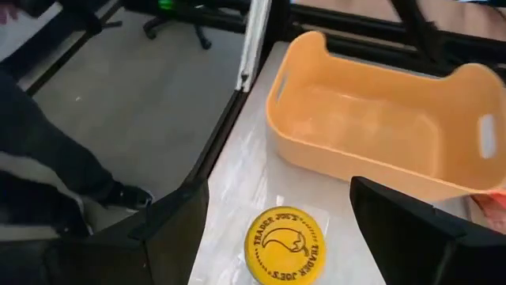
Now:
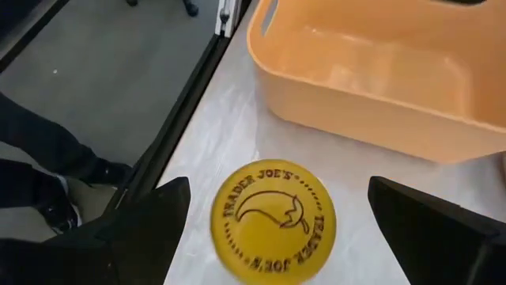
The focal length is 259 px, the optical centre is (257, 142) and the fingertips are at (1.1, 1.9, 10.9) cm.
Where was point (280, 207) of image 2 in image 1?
[290, 238]
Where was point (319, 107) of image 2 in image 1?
[319, 159]
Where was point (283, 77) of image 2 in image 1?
[293, 139]
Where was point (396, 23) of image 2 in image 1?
[383, 86]
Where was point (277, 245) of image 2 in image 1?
[287, 263]
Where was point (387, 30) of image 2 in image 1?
[376, 91]
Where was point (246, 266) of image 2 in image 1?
[269, 276]
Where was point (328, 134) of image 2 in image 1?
[327, 176]
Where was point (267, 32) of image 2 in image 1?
[280, 98]
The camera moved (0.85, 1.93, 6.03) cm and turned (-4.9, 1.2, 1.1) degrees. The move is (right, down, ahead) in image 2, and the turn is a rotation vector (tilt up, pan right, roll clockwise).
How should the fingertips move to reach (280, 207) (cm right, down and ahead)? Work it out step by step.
Same point in image 1: (290, 238)
Lens distortion: small
With the camera's turn undone = (290, 238) rotated by (4.9, -1.2, -1.1) degrees = (285, 213)
Shift in y = 213 - 207 = 6 px, too small to triangulate
Depth: about 9.9 cm
Right of the camera = (x - centre x) * depth / focal length = (280 - 257) * 9.9 / 259 = 0.9 cm
Down from the camera = (y - centre y) * depth / focal length = (207 - 142) * 9.9 / 259 = 2.5 cm
From the fingertips = (right, down, depth) - fingertips = (0.9, 2.5, 9.9) - (1.1, 1.9, 10.9) = (-0.2, 0.6, -1.0) cm
If I closed now, would that point be between the fingertips? yes
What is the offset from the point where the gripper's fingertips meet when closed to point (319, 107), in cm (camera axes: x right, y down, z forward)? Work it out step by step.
Same point in image 1: (319, 159)
Lens distortion: small
With the camera's turn undone = (319, 159) rotated by (4.9, -1.2, -1.1) degrees = (313, 136)
Shift in y = 136 - 107 = 29 px
Pixels from centre = 136 - 142 = -6 px
Depth = (focal length * move down - pixels from centre * move ahead) / shift = (259 * 1.93 - (-6) * 6.03) / 29 = (499.87 - (-36.18)) / 29 = 536.05 / 29 = 18.5 cm
Right of the camera = (x - centre x) * depth / focal length = (319 - 257) * 18.5 / 259 = 4.4 cm
Down from the camera = (y - centre y) * depth / focal length = (107 - 142) * 18.5 / 259 = -2.5 cm
From the fingertips = (right, down, depth) - fingertips = (4.4, -2.5, 18.5) - (1.1, 1.9, 10.9) = (3.3, -4.4, 7.6) cm
If I closed now, would that point be between the fingertips? no
